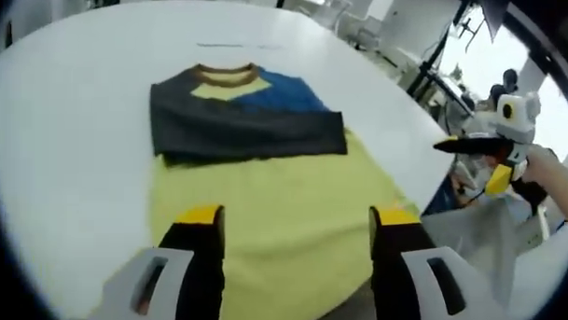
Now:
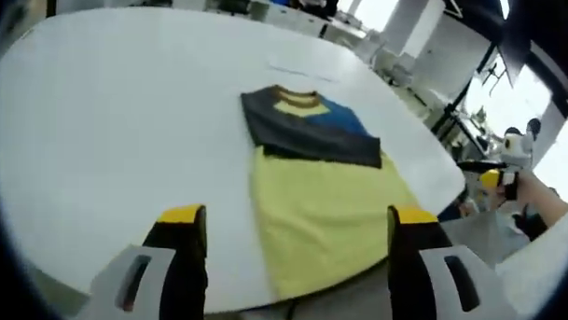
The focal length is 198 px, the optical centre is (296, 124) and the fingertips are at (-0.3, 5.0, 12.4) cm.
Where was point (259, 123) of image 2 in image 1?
[167, 121]
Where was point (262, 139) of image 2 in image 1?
[162, 145]
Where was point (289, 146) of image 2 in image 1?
[201, 148]
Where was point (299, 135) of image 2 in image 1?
[222, 128]
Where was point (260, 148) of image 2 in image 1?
[159, 159]
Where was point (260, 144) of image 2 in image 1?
[160, 152]
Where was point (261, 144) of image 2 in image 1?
[161, 152]
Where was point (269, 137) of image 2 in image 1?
[173, 140]
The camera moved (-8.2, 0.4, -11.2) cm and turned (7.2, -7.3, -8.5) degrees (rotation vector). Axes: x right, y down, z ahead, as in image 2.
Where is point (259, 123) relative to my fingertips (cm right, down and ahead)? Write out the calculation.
Same point in image 1: (167, 121)
Lens distortion: too large to triangulate
Depth ≈ 37.0 cm
Right of the camera = (x − centre x) × depth ÷ focal length = (259 − 296) × 37.0 ÷ 198 = -6.9 cm
Down from the camera = (y − centre y) × depth ÷ focal length = (123 − 124) × 37.0 ÷ 198 = -0.2 cm
From the fingertips = (right, down, depth) − fingertips = (-6.9, -0.2, 37.0) − (-0.3, 5.0, 12.4) = (-6.6, -5.2, 24.6) cm
Between the fingers? no
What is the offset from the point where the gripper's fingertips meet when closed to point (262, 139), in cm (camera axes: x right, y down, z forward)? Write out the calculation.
Same point in image 1: (162, 145)
Lens distortion: too large to triangulate
Depth ≈ 33.0 cm
Right of the camera = (x − centre x) × depth ÷ focal length = (262 − 296) × 33.0 ÷ 198 = -5.7 cm
Down from the camera = (y − centre y) × depth ÷ focal length = (139 − 124) × 33.0 ÷ 198 = 2.5 cm
From the fingertips = (right, down, depth) − fingertips = (-5.7, 2.5, 33.0) − (-0.3, 5.0, 12.4) = (-5.4, -2.5, 20.6) cm
Between the fingers? no
